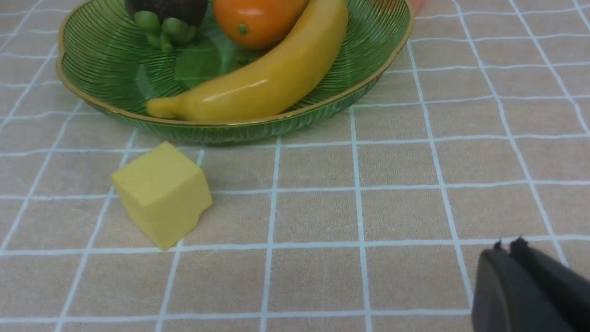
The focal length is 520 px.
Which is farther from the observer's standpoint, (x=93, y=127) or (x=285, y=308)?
(x=93, y=127)

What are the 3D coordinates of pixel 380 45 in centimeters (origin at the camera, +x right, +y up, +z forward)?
(6.2, 8.8, 37.5)

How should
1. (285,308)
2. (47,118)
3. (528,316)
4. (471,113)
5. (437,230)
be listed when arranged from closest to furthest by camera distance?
(528,316), (285,308), (437,230), (471,113), (47,118)

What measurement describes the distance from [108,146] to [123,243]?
0.274 feet

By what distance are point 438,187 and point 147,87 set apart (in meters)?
0.217

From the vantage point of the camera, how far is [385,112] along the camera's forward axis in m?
0.338

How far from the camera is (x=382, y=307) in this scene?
23.6 cm

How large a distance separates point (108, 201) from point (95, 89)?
95 mm

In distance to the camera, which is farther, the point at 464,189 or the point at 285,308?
the point at 464,189

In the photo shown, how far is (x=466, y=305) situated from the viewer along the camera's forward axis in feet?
0.764

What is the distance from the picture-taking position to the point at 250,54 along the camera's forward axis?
0.402 m

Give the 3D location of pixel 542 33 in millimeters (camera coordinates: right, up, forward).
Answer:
(187, 100, 390)

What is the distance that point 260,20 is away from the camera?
36.4 cm

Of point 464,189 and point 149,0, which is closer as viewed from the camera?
point 464,189

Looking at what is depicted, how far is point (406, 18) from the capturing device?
1.151 feet

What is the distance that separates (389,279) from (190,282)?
0.096 metres

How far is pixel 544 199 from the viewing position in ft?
0.895

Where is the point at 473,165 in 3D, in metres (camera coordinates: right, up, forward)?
(0.102, 0.000, 0.295)

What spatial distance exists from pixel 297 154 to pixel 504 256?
0.227 meters

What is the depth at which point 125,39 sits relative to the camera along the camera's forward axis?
0.409m

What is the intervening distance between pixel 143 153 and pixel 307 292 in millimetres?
145

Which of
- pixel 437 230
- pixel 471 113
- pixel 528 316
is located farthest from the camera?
pixel 471 113

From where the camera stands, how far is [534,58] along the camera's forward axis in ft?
1.203
